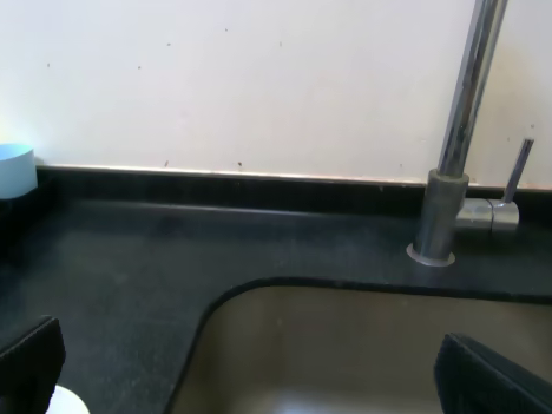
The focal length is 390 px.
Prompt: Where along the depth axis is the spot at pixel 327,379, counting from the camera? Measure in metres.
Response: ~0.314 m

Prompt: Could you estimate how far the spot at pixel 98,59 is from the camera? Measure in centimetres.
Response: ~45.8 cm

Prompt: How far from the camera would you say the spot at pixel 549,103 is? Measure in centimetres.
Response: ~45.4 cm

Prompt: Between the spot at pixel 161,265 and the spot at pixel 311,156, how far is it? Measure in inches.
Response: ~9.0 in

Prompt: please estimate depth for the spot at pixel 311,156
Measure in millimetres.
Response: ~494 mm

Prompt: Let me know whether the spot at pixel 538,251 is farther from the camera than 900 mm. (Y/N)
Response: N

